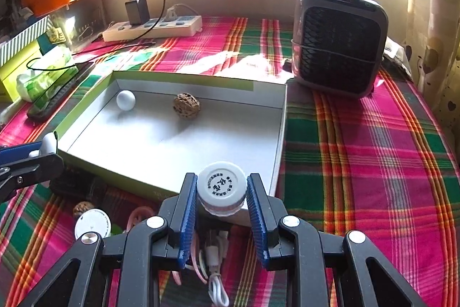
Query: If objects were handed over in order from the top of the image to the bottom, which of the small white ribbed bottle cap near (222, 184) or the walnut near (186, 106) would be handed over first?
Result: the walnut
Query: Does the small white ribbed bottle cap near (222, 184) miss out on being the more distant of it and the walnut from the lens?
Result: yes
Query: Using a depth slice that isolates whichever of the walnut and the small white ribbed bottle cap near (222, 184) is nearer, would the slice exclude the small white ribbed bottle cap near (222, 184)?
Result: no
